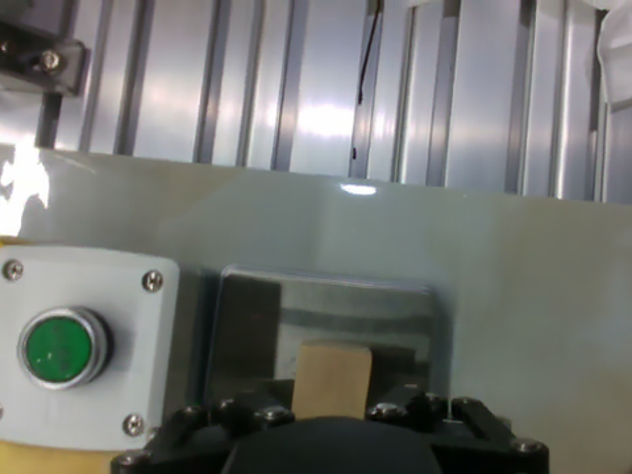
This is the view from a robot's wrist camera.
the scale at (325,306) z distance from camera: 11.0 inches
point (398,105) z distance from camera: 12.0 inches
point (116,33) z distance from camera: 12.4 inches
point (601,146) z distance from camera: 11.7 inches
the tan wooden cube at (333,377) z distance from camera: 9.5 inches
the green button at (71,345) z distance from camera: 8.2 inches
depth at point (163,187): 11.9 inches
